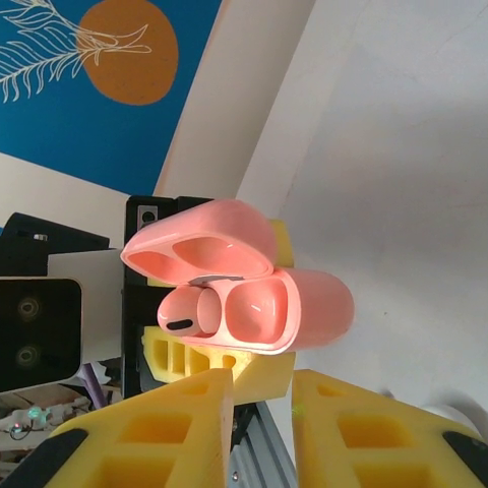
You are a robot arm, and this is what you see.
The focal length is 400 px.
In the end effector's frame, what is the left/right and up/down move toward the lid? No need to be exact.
1 centimeter left and 3 centimeters up

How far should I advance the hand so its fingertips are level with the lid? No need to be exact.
approximately 1 centimeter

